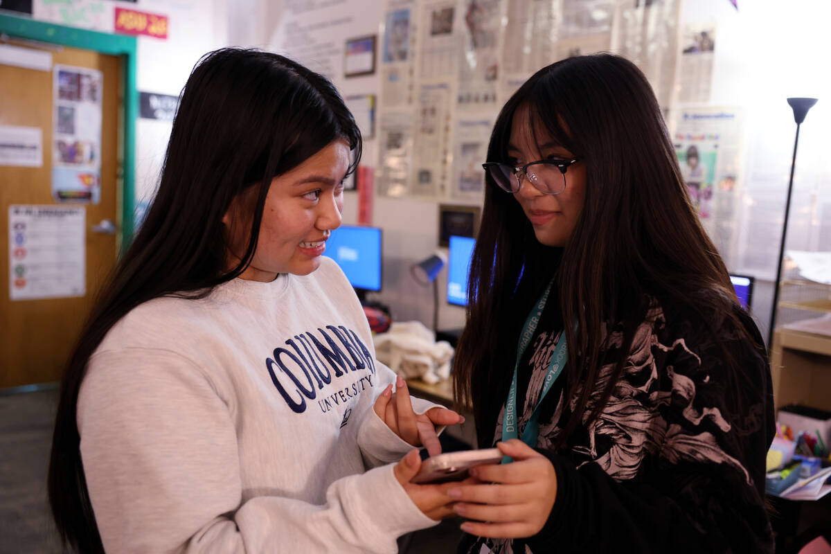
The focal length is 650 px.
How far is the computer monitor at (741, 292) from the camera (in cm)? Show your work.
Opposite edges: (748, 275), (748, 310)
Actual size ~ 11.2 cm
Size in pixels = 310 - 275 = 35 px
Depth = focal length * actual size / size in pixels = 650 * 11.2 / 35 = 208.0 cm
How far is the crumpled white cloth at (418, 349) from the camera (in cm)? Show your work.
Opposite edges: (386, 331), (448, 377)
Actual size ~ 32.1 cm
Size in pixels = sqrt((448 - 386)**2 + (377 - 331)**2) = 77 px
Depth = focal length * actual size / size in pixels = 650 * 32.1 / 77 = 271.0 cm
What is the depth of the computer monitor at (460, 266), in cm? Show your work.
Opposite edges: (463, 236), (454, 305)
Actual size ~ 33.1 cm
Size in pixels = sqrt((463 - 454)**2 + (305 - 236)**2) = 70 px
Depth = focal length * actual size / size in pixels = 650 * 33.1 / 70 = 307.4 cm
